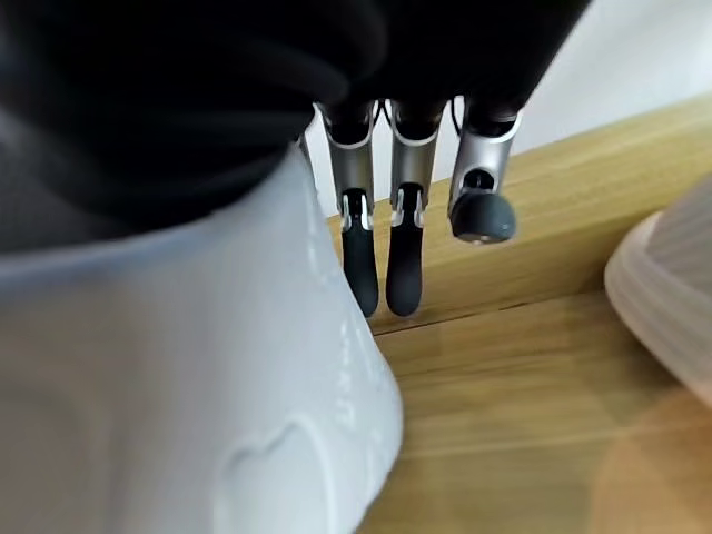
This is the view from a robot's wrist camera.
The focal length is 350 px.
As far as I can tell, the spot at pixel (x=567, y=513) is 85mm from the camera.
The distance from the camera to the spot at pixel (x=584, y=515) comes out to 83mm.
Comparing the spot at pixel (x=256, y=296) with the spot at pixel (x=333, y=73), the object at greater depth is the spot at pixel (x=256, y=296).
Comparing the spot at pixel (x=67, y=433) and the spot at pixel (x=398, y=501), the more distant object is the spot at pixel (x=398, y=501).
The spot at pixel (x=584, y=515) lies at a distance from the spot at pixel (x=67, y=433) of about 107mm.
The range from the camera to the spot at pixel (x=320, y=398) is 90mm.
